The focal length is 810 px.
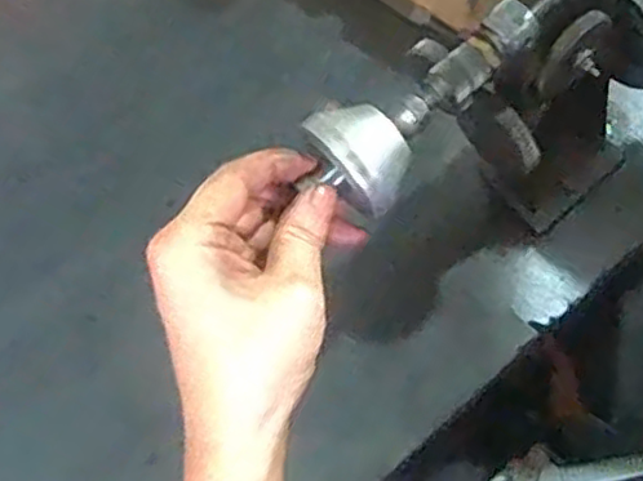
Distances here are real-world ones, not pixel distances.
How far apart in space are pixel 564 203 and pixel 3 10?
1.462ft

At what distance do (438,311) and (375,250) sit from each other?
54 millimetres

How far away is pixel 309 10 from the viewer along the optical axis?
23.94 inches

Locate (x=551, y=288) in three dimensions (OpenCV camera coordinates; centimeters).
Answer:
(14.3, 3.0, 48.6)

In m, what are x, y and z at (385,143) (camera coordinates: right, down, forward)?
(0.028, -0.042, 0.345)

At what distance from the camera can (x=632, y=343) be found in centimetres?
57.1

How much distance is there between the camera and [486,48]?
36.5 cm

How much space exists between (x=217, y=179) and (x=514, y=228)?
0.237 metres

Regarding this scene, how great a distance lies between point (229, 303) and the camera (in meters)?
0.314

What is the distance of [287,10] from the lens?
0.613 meters

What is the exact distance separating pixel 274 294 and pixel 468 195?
22.4 centimetres

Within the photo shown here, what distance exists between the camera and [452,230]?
1.654 ft

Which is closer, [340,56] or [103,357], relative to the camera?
[103,357]

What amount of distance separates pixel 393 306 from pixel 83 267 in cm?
20.1

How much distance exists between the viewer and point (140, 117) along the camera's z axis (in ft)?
1.961

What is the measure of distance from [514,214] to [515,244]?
1.9 cm

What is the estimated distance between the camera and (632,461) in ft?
1.788

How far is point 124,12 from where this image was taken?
2.072 ft

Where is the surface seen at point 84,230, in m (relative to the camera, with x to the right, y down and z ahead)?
(-0.151, -0.007, 0.562)
